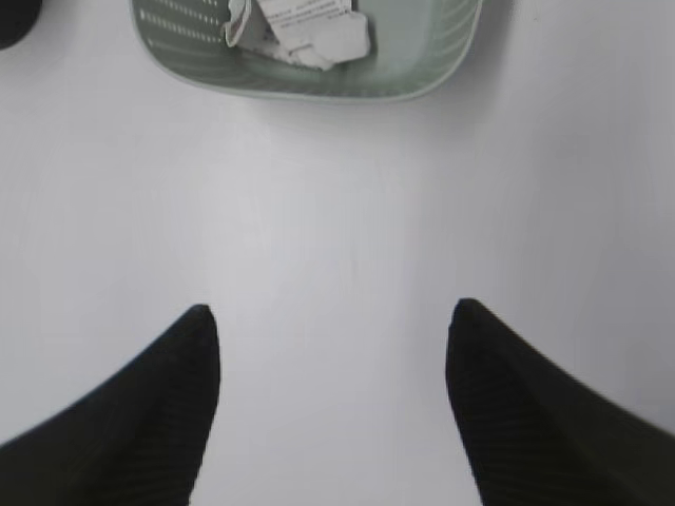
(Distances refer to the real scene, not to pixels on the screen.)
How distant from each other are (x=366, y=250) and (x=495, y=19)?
5.77 inches

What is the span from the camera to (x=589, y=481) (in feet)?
0.199

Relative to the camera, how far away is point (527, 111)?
0.948 ft

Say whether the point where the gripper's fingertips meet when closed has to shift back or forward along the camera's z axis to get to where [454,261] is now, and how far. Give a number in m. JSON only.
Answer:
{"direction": "forward", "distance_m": 0.184}

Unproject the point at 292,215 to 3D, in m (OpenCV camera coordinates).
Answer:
(-0.029, -0.011, 0.312)

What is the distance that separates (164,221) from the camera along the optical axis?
32.2 centimetres

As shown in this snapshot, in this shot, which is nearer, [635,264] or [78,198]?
[635,264]

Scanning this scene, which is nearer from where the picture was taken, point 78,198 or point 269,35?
point 269,35

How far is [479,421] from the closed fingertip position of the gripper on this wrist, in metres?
0.036

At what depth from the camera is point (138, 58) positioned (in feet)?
1.021

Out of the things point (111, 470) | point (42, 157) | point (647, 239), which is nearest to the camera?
point (111, 470)

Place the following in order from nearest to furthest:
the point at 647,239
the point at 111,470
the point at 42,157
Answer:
the point at 111,470
the point at 647,239
the point at 42,157

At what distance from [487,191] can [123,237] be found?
224mm

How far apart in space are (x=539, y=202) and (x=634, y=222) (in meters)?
0.052

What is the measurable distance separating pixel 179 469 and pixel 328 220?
0.222m

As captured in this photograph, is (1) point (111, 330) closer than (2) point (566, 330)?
No

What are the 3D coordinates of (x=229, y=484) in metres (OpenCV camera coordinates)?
(-0.072, 0.164, 0.341)

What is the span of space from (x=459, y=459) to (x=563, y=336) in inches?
3.90

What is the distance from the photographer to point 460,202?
300mm

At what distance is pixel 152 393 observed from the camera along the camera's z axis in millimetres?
82

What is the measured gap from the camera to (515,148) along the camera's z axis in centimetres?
29.2

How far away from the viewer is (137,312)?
13.04 inches

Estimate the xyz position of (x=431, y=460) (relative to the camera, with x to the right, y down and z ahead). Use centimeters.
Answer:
(5.7, 14.1, 32.3)

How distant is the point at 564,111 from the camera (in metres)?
0.287

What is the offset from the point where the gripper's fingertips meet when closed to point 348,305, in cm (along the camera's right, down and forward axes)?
(0.6, 1.8, 19.4)

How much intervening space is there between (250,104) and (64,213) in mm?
138

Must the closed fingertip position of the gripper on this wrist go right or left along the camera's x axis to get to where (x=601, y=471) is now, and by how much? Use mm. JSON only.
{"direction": "right", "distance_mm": 32}
